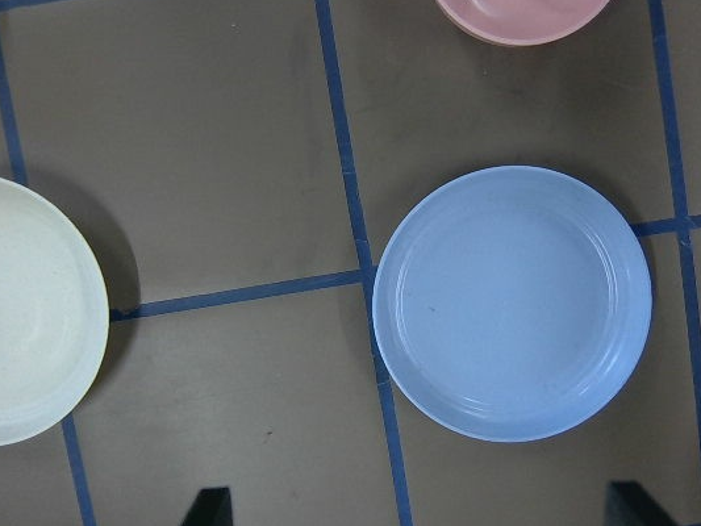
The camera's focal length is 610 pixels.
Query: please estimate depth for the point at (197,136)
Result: Roughly 46.2 centimeters from the viewpoint.
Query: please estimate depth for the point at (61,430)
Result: Roughly 48.2 centimeters from the viewpoint.
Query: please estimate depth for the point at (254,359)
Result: Roughly 47.2 centimeters from the viewpoint.
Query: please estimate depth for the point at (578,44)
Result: Roughly 44.6 centimeters from the viewpoint.
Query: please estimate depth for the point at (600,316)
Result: Roughly 45.0 centimeters from the viewpoint.
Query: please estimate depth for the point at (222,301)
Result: Roughly 47.0 centimeters from the viewpoint.
